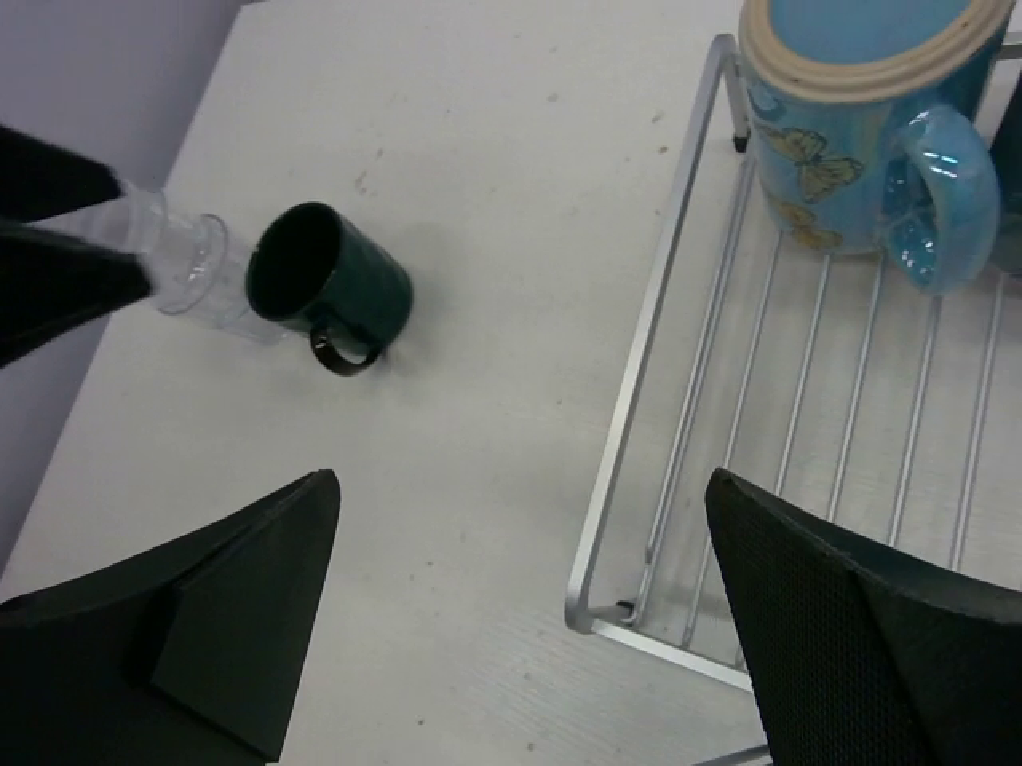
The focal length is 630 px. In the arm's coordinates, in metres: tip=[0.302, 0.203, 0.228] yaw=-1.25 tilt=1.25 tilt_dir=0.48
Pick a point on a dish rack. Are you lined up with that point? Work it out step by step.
Dish rack: pixel (856, 394)
Where the gripper would land if lowered straight down: (701, 547)
Gap right in the image ≈ 0.085 m
Gap up in the image ≈ 0.072 m
Image right, in the arm's axes = (cos(yaw), sin(yaw)) = (cos(-1.25), sin(-1.25)) = (0.315, -0.949)
Image up, in the arm's axes = (-sin(yaw), cos(yaw)) = (0.949, 0.315)
Move = gap right × image right + gap up × image up = 0.085 × (0.315, -0.949) + 0.072 × (0.949, 0.315) = (0.095, -0.058) m
Goal = tip + move = (0.302, 0.203) + (0.095, -0.058) = (0.397, 0.145) m
Length of the move = √(0.095² + (-0.058)²) = 0.111 m
Lined up (within 0.02 m)? 0.111 ≥ 0.02, so no
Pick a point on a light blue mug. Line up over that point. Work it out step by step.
Light blue mug: pixel (867, 86)
Where the gripper would land if lowered straight down: (701, 547)
Gap right in the image ≈ 0.096 m
Gap up in the image ≈ 0.127 m
Image right, in the arm's axes = (cos(yaw), sin(yaw)) = (cos(-1.25), sin(-1.25)) = (0.315, -0.949)
Image up, in the arm's axes = (-sin(yaw), cos(yaw)) = (0.949, 0.315)
Move = gap right × image right + gap up × image up = 0.096 × (0.315, -0.949) + 0.127 × (0.949, 0.315) = (0.151, -0.051) m
Goal = tip + move = (0.302, 0.203) + (0.151, -0.051) = (0.453, 0.152) m
Length of the move = √(0.151² + (-0.051)²) = 0.159 m
Lined up already (within 0.02 m)? 0.159 ≥ 0.02, so no
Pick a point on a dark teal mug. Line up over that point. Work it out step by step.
Dark teal mug: pixel (345, 286)
Where the gripper would land if lowered straight down: (701, 547)
Gap right in the image ≈ -0.197 m
Gap up in the image ≈ 0.168 m
Image right, in the arm's axes = (cos(yaw), sin(yaw)) = (cos(-1.25), sin(-1.25)) = (0.315, -0.949)
Image up, in the arm's axes = (-sin(yaw), cos(yaw)) = (0.949, 0.315)
Move = gap right × image right + gap up × image up = -0.197 × (0.315, -0.949) + 0.168 × (0.949, 0.315) = (0.097, 0.240) m
Goal = tip + move = (0.302, 0.203) + (0.097, 0.240) = (0.399, 0.443) m
Length of the move = √(0.097² + 0.240²) = 0.259 m
Lined up already (within 0.02 m)? 0.259 ≥ 0.02, so no
